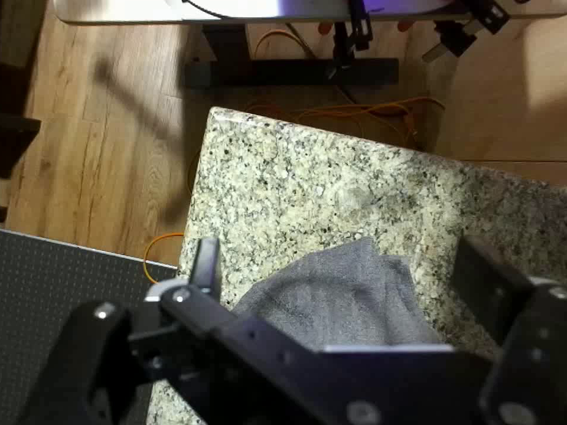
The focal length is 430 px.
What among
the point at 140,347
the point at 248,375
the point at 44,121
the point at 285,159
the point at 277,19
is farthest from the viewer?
the point at 44,121

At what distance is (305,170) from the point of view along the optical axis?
24.53 inches

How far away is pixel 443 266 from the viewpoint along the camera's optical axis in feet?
2.124

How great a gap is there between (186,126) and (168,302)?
1.419m

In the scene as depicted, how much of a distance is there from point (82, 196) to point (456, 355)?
1564 millimetres

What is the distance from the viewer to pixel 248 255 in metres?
0.634

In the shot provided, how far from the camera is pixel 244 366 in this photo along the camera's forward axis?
8.4 centimetres

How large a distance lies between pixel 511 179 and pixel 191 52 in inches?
44.50

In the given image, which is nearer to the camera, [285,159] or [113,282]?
[285,159]

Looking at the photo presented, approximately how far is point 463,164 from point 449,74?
971mm

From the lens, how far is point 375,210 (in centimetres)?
63.4

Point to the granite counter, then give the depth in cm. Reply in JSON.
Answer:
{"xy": [305, 183], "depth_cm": 62.5}

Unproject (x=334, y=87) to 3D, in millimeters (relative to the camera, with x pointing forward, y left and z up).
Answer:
(1460, -168, 417)

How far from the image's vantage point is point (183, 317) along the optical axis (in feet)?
0.345

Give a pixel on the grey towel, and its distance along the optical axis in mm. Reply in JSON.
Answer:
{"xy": [331, 300], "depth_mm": 609}

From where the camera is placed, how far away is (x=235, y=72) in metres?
1.303

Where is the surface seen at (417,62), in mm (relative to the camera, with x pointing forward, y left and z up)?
(1464, -442, 496)

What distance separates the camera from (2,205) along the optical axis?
1466 mm

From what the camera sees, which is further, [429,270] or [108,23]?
[429,270]
